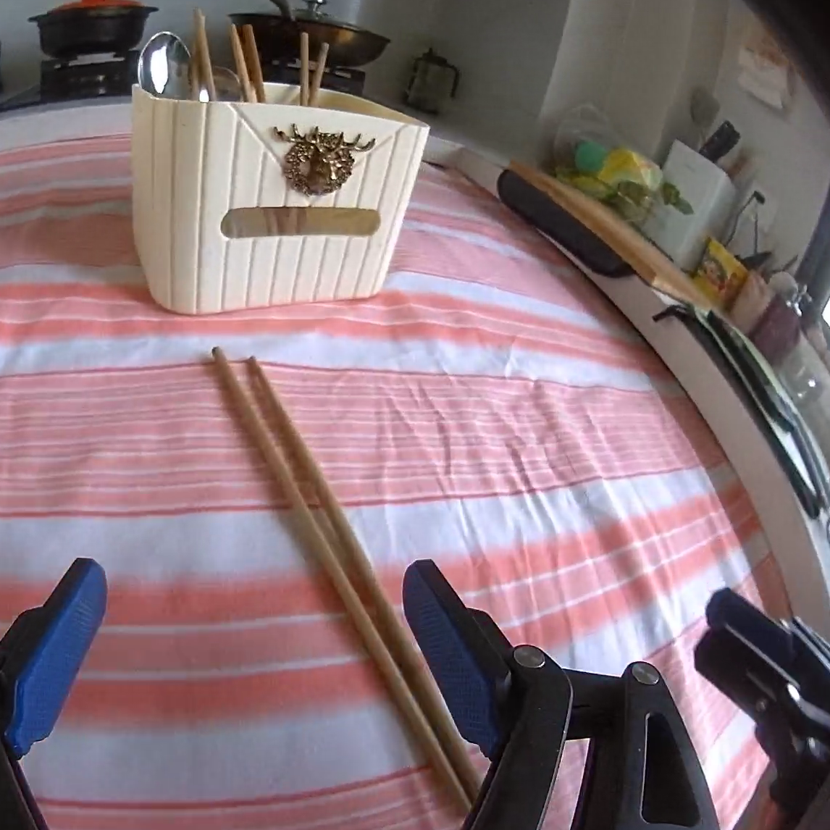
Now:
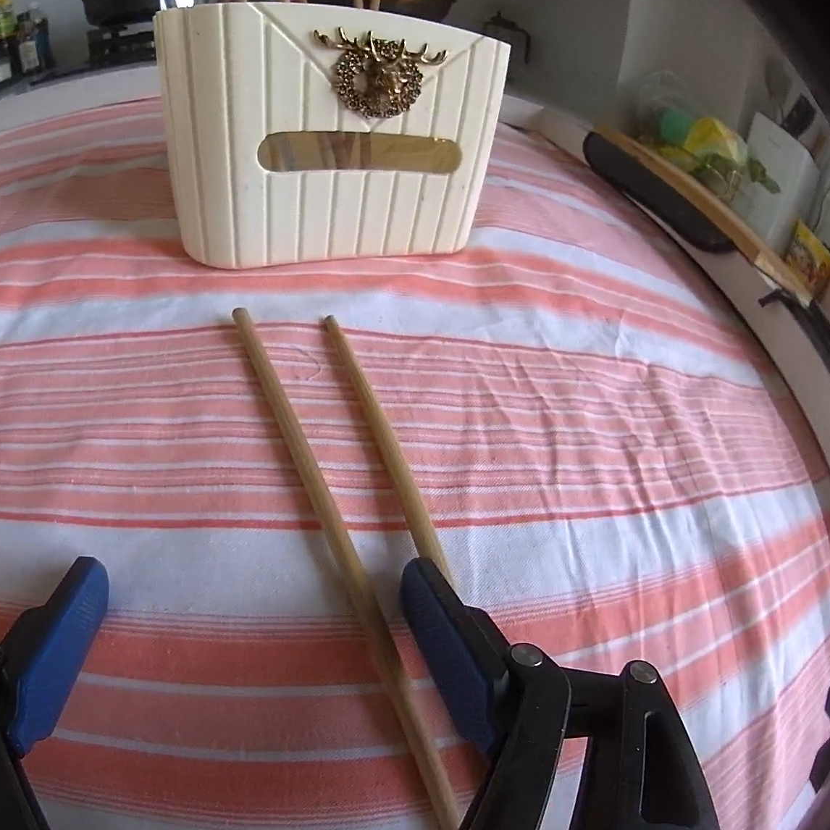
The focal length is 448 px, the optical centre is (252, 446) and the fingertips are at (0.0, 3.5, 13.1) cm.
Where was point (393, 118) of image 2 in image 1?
[327, 195]
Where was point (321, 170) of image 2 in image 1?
[268, 236]
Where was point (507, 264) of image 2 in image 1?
[414, 305]
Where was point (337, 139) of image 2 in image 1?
[281, 212]
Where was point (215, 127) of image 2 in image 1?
[189, 205]
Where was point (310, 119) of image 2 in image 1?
[263, 198]
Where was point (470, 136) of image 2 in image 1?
[388, 205]
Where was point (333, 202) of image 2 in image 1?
[275, 261]
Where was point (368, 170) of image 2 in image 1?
[304, 235]
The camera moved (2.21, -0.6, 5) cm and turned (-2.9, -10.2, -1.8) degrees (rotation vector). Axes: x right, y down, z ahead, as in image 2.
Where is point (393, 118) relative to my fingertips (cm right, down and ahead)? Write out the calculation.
Same point in image 1: (327, 195)
Lens distortion: too large to triangulate
Depth by eye ≈ 14.4 cm
Right of the camera ≈ 5.9 cm
Down from the camera ≈ -13.8 cm
From the fingertips = (right, down, depth) − fingertips = (5.9, -13.8, 14.4) − (0.0, 3.5, 13.1) = (5.9, -17.3, 1.3) cm
Between the fingers? no
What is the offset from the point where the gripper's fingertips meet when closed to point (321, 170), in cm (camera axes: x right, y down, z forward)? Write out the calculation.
Same point in image 1: (268, 236)
Lens distortion: too large to triangulate
Depth by eye ≈ 16.3 cm
Right of the camera ≈ 3.0 cm
Down from the camera ≈ -11.7 cm
From the fingertips = (right, down, depth) − fingertips = (3.0, -11.7, 16.3) − (0.0, 3.5, 13.1) = (3.0, -15.2, 3.2) cm
Between the fingers? no
